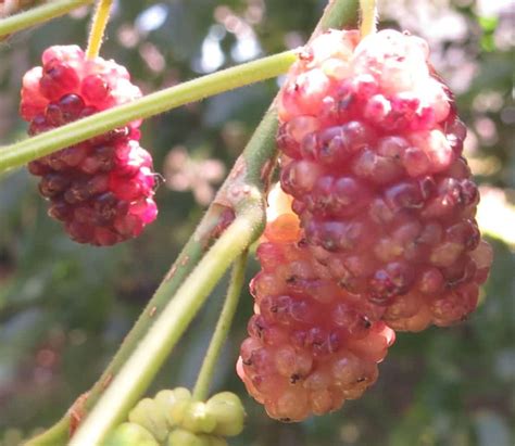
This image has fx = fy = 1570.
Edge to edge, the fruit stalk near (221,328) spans 0.001 m.
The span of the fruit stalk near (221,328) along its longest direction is 0.014 m.
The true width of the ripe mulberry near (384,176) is 0.015 m.
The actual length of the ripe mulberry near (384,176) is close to 0.026 m.
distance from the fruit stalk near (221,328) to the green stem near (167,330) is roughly 0.023 m
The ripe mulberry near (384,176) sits 0.129 m from the camera.
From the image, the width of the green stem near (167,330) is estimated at 0.002 m.
